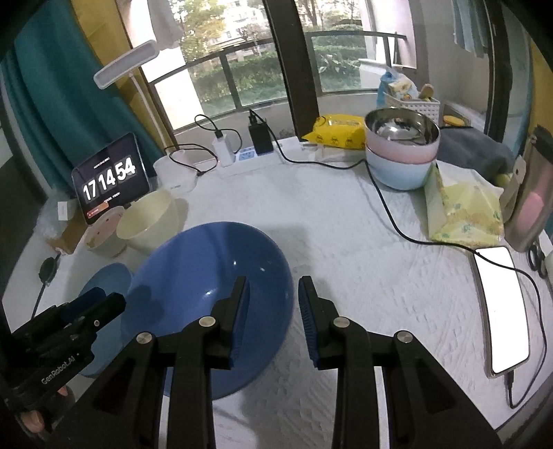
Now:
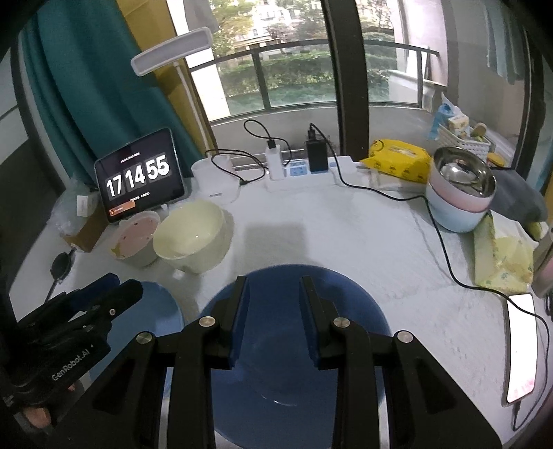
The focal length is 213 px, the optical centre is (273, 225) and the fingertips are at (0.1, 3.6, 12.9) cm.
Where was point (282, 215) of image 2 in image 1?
[230, 196]
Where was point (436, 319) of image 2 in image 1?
[381, 276]
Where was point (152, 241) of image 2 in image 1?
[117, 229]
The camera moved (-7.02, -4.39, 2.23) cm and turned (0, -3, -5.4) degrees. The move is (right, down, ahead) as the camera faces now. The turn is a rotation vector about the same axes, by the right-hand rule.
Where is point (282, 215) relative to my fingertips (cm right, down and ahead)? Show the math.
Match in image 1: (230, 196)
Lens distortion: small
With the camera's turn undone = (230, 196) rotated by (0, 3, 5.4) degrees = (244, 193)
Shift in x = 244 - 282 = -38 px
Pixels from centre = 244 - 273 = -29 px
Depth = (focal length * move right - pixels from centre * move ahead) / shift = (213 * (-7.02) - (-29) * 2.23) / (-38) = (-1495.26 - (-64.67)) / (-38) = -1430.59 / (-38) = 37.6 cm
Right of the camera = (x - centre x) * depth / focal length = (282 - 273) * 37.6 / 213 = 1.6 cm
Down from the camera = (y - centre y) * depth / focal length = (215 - 225) * 37.6 / 213 = -1.8 cm
From the fingertips = (right, down, depth) - fingertips = (1.6, -1.8, 37.6) - (0.1, 3.6, 12.9) = (1.5, -5.4, 24.7) cm
Between the fingers? no
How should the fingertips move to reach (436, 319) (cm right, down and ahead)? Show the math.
Match in image 1: (381, 276)
Lens distortion: too large to triangulate
Depth: about 18.1 cm
Right of the camera: about 19.6 cm
Down from the camera: about 11.3 cm
From the fingertips = (right, down, depth) - fingertips = (19.6, 11.3, 18.1) - (0.1, 3.6, 12.9) = (19.5, 7.7, 5.2) cm
Between the fingers? no
